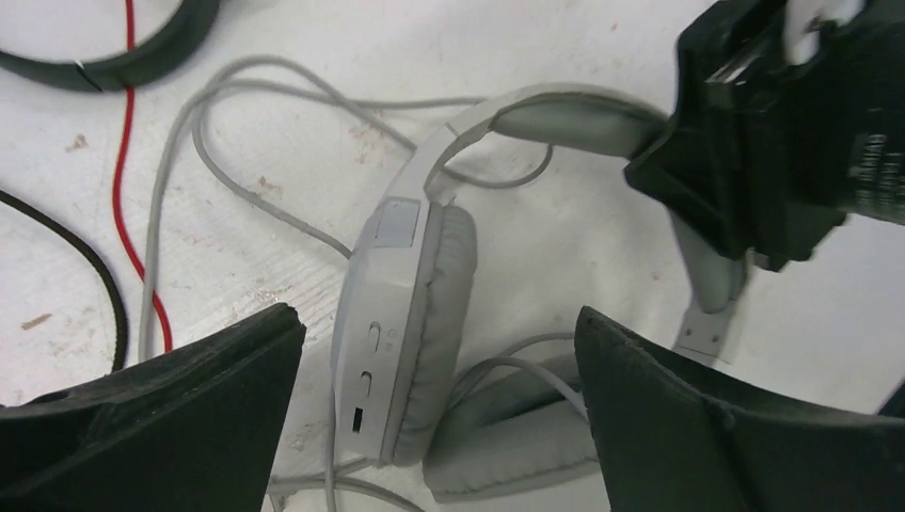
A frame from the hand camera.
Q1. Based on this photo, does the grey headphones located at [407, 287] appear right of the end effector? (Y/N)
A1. N

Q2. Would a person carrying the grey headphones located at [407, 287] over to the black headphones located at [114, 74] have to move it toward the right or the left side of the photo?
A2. Left

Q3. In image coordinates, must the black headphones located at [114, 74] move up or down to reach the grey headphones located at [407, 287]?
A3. Down

